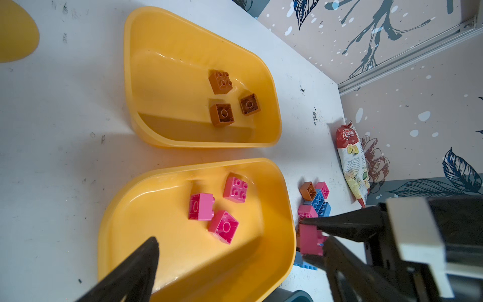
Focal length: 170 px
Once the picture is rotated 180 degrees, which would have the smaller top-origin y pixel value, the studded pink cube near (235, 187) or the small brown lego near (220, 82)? the studded pink cube
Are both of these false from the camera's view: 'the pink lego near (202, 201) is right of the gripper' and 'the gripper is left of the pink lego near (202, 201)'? yes
